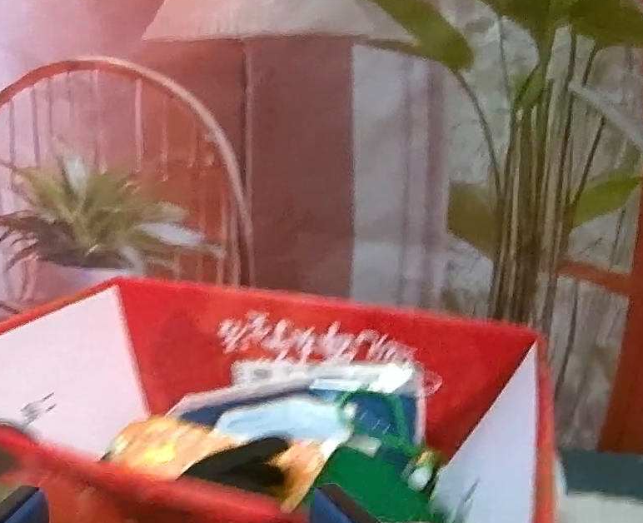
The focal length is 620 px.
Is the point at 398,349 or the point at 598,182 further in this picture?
the point at 598,182

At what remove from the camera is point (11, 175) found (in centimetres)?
73.0

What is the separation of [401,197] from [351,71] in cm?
13.2

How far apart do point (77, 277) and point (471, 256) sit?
1.558 ft

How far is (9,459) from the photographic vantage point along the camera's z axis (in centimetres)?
20.9

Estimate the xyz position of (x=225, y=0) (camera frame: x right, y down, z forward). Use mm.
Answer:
(-88, -274, 604)

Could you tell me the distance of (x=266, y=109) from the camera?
2.048 ft

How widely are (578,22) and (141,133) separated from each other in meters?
0.48

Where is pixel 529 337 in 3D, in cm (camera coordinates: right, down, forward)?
(12.9, 4.2, 36.5)

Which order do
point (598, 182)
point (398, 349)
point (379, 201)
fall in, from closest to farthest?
point (398, 349), point (598, 182), point (379, 201)

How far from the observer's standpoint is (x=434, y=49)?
56.5 centimetres

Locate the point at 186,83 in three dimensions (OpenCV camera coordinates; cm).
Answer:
(-13.8, -19.4, 64.0)

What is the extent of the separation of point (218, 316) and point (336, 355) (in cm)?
8.8

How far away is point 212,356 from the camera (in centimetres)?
43.3

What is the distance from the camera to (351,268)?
64.2 centimetres

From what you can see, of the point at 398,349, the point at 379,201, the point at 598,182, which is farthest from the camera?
the point at 379,201

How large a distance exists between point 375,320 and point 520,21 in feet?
1.11

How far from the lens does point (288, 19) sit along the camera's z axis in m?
0.59

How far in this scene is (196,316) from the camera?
43.3 cm

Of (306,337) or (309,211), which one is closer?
(306,337)

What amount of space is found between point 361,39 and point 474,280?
10.10 inches

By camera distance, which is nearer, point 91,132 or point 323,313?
point 323,313

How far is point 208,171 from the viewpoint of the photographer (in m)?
0.66
